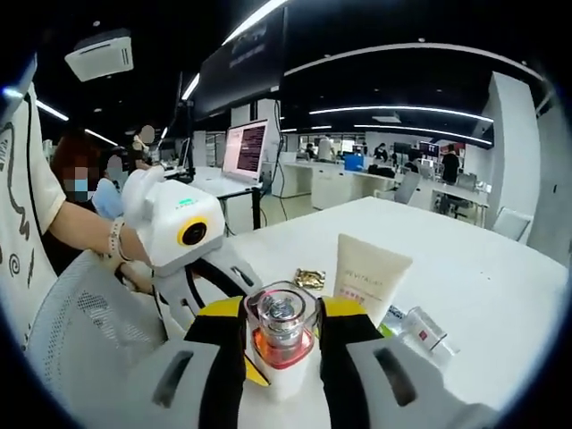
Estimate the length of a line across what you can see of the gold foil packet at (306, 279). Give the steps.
Physical size ≈ 6.5 cm
Edges: (294, 277), (325, 282)
Size in the image = √((325 − 294)² + (282 − 277)²) = 31 px
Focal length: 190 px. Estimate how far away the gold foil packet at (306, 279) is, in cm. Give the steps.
Distance from the camera = focal length × physical size ÷ size in the image = 190 × 6.5 ÷ 31 = 39.8 cm
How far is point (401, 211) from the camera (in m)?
0.82
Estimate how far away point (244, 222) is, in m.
2.12
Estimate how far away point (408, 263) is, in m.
0.10
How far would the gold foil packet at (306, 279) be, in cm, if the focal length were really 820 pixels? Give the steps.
Distance from the camera = focal length × physical size ÷ size in the image = 820 × 6.5 ÷ 31 = 171.9 cm
